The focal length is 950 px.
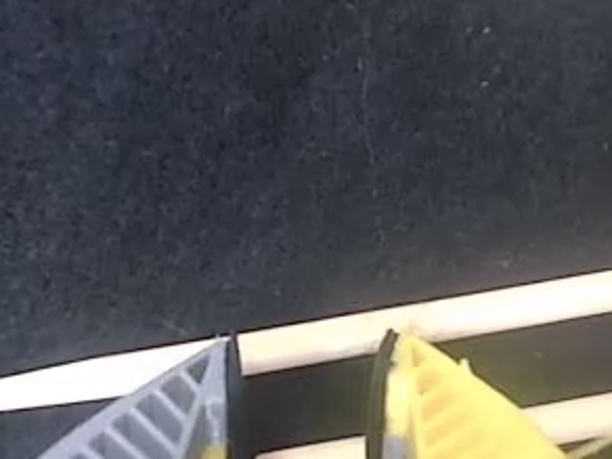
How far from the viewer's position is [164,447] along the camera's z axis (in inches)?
4.09

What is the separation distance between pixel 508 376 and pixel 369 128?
0.041m

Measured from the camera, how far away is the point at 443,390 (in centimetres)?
11.3

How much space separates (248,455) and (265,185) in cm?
3.9

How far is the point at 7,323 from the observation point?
13.6 centimetres

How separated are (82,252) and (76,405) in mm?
22

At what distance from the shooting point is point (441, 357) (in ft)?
0.412

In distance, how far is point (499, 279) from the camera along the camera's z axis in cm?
13.6

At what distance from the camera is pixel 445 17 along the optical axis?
135 millimetres

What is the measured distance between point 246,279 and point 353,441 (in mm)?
28

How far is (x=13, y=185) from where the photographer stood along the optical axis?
135 millimetres

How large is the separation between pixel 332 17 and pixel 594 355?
0.061m

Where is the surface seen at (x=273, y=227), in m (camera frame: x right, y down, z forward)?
(-0.005, 0.000, 0.136)

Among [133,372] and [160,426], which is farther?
[133,372]

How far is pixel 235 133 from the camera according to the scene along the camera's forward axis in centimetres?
13.5

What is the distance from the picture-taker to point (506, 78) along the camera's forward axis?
0.136 metres

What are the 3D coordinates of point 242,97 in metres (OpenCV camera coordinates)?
(-0.009, -0.019, 0.135)

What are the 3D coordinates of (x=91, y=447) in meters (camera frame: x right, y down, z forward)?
(-0.023, 0.023, 0.103)

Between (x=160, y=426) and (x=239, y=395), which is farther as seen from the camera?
(x=239, y=395)

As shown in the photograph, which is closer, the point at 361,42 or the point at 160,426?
the point at 160,426

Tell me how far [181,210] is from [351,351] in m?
0.031
